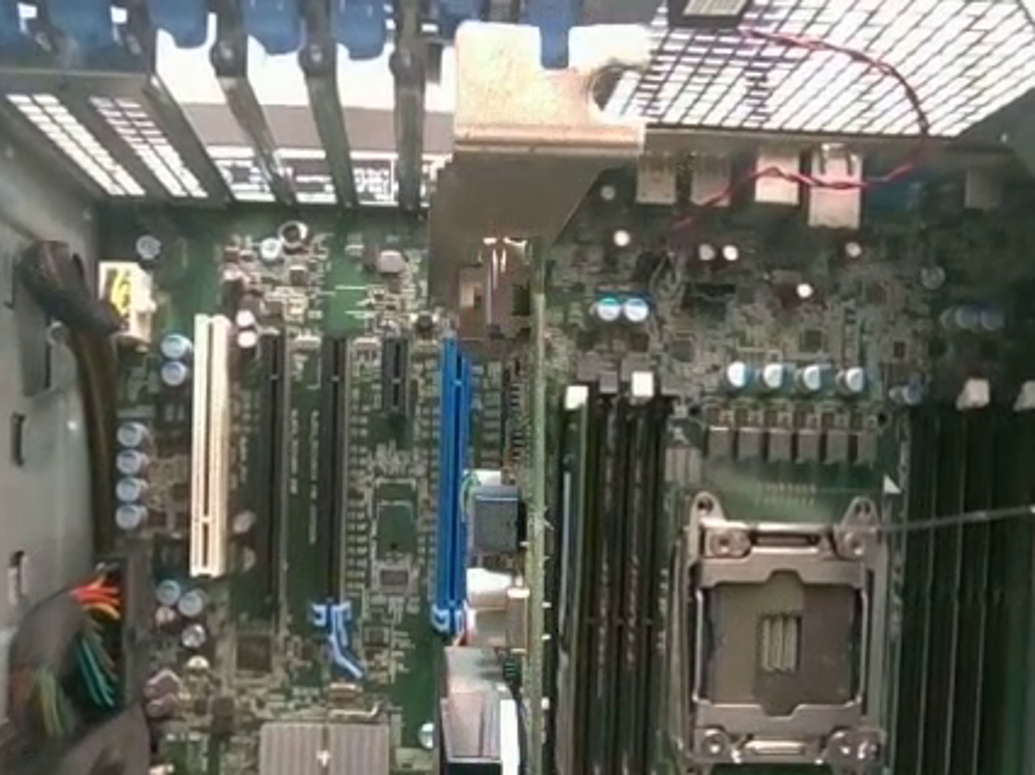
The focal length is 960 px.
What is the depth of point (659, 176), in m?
0.311
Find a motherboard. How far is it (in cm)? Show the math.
Position in the image: (785, 409)
Edge pixels: (134, 549), (1028, 573)
Apparent size = √((1028 - 134)² + (573 - 549)²) = 894 px
Physical size ≈ 31.2 cm
Distance from the camera = focal length × physical size / apparent size = 960 × 31.2 / 894 = 33.5 cm
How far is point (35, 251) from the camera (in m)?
0.262
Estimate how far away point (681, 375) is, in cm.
32.9
